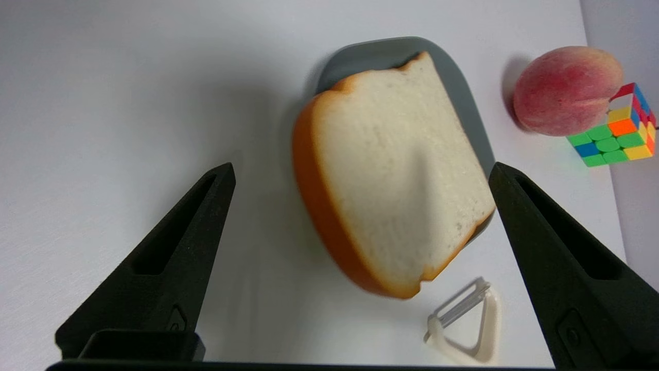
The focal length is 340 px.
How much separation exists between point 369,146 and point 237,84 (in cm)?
7.8

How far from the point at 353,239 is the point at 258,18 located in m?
0.14

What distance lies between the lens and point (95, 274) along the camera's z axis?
0.13 metres

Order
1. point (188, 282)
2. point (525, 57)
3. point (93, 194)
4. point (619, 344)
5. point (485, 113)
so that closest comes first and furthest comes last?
point (619, 344) → point (188, 282) → point (93, 194) → point (485, 113) → point (525, 57)

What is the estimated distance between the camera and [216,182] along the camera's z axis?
4.39 inches

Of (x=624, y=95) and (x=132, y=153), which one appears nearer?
(x=132, y=153)

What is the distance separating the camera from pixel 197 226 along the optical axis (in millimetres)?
92

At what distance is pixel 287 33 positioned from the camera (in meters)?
0.20

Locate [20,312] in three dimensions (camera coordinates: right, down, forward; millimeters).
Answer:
(-111, 44, 119)

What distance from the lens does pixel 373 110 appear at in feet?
0.57

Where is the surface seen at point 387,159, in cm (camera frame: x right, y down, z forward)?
(2.8, -1.6, 17.1)

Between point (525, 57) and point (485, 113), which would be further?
point (525, 57)

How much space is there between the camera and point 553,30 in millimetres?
423

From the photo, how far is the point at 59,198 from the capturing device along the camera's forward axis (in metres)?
0.13

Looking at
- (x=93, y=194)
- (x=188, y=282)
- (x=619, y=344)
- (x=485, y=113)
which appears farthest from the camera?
(x=485, y=113)

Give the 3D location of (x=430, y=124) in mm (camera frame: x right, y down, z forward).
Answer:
(58, -38, 196)

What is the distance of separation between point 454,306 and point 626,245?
34.2 centimetres

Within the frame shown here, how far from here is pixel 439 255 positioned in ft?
0.58

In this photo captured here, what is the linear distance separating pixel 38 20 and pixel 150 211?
8.9 cm

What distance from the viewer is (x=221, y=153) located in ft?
0.55

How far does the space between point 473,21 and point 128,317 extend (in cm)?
36.5

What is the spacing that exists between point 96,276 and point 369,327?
14.2 centimetres
